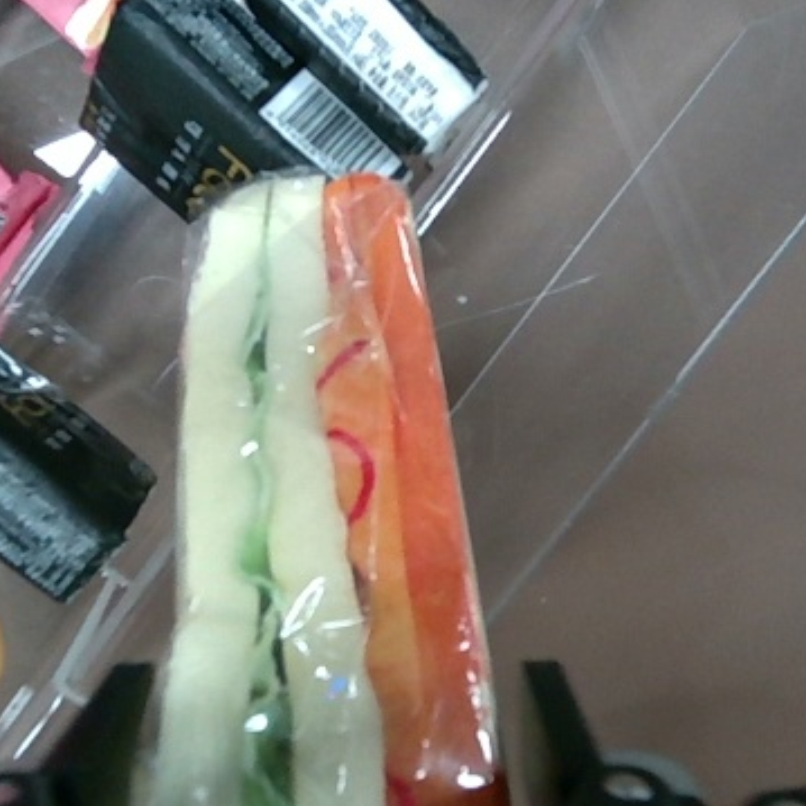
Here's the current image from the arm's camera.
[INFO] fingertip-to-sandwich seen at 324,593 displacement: Left 0 inches, up 1 inch, back 1 inch
